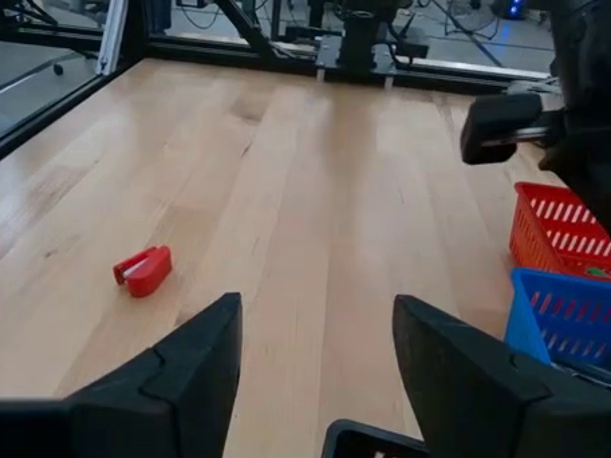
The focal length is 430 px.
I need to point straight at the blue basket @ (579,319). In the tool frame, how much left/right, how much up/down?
Aligning the claw with the blue basket @ (579,319) in gripper coordinates takes 16.9 centimetres right and 7.9 centimetres down.
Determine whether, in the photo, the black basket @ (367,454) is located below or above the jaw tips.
The black basket @ (367,454) appears below the jaw tips in the photo.
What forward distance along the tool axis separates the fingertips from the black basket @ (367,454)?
3.4 centimetres.
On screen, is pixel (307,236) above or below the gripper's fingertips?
Pixel (307,236) appears above the gripper's fingertips in the picture.
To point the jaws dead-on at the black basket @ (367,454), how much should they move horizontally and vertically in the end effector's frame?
It's 2.4 centimetres right and 8.4 centimetres down in the gripper's frame.
